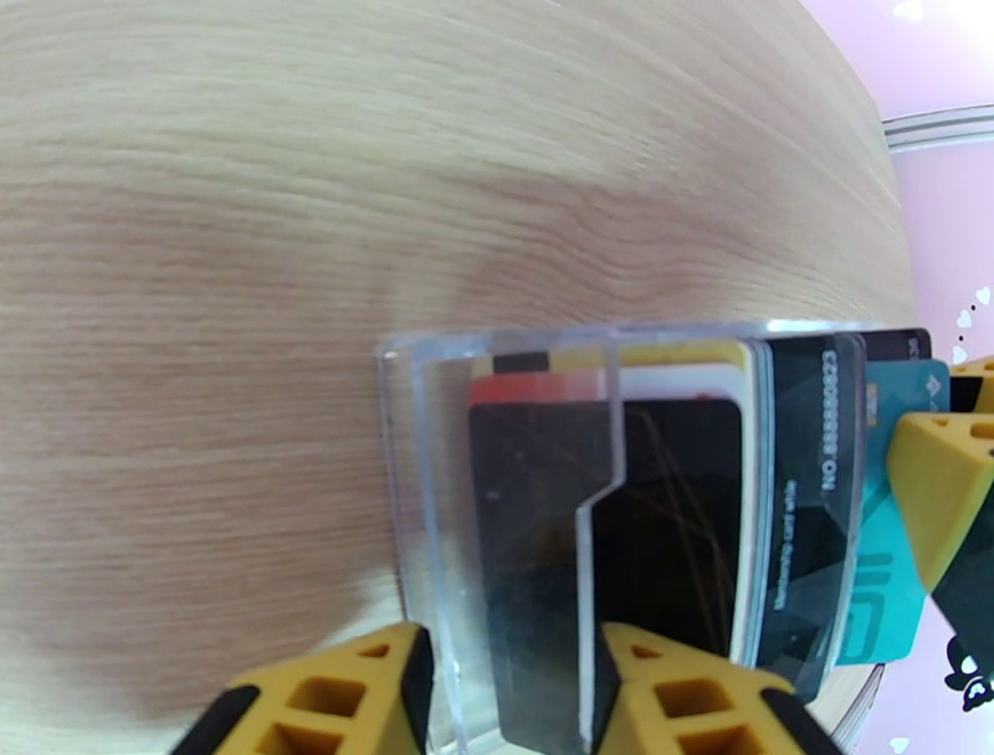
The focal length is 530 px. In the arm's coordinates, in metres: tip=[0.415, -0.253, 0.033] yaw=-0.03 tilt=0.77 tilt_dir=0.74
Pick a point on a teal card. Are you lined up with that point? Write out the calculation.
Teal card: at (889, 559)
Spot straight below the gripper: (455, 609)
Error right in the image ≈ 0.085 m
Error up in the image ≈ 0.005 m
Image right, in the arm's axes = (cos(yaw), sin(yaw)) = (cos(-0.03), sin(-0.03)) = (1.000, -0.030)
Image up, in the arm's axes = (-sin(yaw), cos(yaw)) = (0.030, 1.000)
Move = error right × image right + error up × image up = 0.085 × (1.000, -0.030) + 0.005 × (0.030, 1.000) = (0.085, 0.002) m
Goal = tip + move = (0.415, -0.253) + (0.085, 0.002) = (0.500, -0.251) m
Distance to move = √(0.085² + 0.002²) = 0.085 m
Lined up (within 0.02 m)? 0.085 ≥ 0.02, so no
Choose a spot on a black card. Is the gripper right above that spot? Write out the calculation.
Black card: at (802, 497)
Spot straight below the gripper: (455, 609)
Error right in the image ≈ 0.044 m
Error up in the image ≈ 0.026 m
Image right, in the arm's axes = (cos(yaw), sin(yaw)) = (cos(-0.03), sin(-0.03)) = (1.000, -0.030)
Image up, in the arm's axes = (-sin(yaw), cos(yaw)) = (0.030, 1.000)
Move = error right × image right + error up × image up = 0.044 × (1.000, -0.030) + 0.026 × (0.030, 1.000) = (0.045, 0.025) m
Goal = tip + move = (0.415, -0.253) + (0.045, 0.025) = (0.460, -0.228) m
Distance to move = √(0.045² + 0.025²) = 0.051 m
Lined up (within 0.02 m)? 0.051 ≥ 0.02, so no
